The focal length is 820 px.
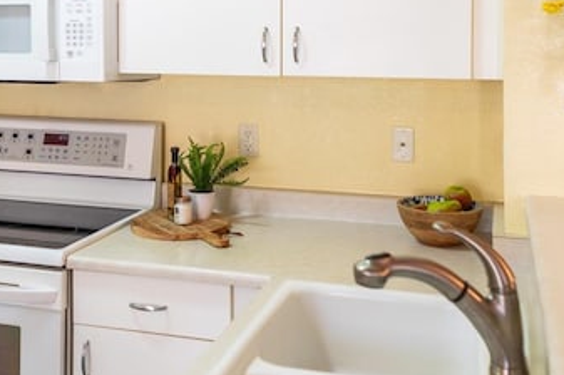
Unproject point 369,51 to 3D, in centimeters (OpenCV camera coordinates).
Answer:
(23, -36, 218)

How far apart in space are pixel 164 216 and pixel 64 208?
0.39 m

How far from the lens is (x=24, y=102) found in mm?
2861

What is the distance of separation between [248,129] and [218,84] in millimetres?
179

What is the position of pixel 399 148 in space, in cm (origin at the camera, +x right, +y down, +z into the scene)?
(36, -12, 253)

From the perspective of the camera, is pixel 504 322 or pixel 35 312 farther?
pixel 35 312

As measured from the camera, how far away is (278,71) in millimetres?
2268

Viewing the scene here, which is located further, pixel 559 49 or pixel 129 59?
pixel 129 59

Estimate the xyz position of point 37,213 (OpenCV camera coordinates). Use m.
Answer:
(-0.78, 0.08, 2.62)

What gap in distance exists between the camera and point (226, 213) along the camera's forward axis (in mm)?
2683

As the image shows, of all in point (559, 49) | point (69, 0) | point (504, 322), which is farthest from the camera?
point (69, 0)

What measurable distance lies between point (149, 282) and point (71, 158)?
788 millimetres

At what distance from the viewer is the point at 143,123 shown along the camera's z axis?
2.72 metres

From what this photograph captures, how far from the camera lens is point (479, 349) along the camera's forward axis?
1.65 meters

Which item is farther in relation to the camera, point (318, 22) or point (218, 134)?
point (218, 134)

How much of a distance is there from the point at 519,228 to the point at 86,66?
128 centimetres

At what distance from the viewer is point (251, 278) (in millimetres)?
2046

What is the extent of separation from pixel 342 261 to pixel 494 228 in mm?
406

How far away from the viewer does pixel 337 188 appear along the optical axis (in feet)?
8.55

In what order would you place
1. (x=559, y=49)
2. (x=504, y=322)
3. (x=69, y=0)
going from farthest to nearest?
(x=69, y=0) > (x=559, y=49) > (x=504, y=322)

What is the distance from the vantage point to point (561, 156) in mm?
2001

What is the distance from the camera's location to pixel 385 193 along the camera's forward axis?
257 centimetres

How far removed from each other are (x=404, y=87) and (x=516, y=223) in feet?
2.09
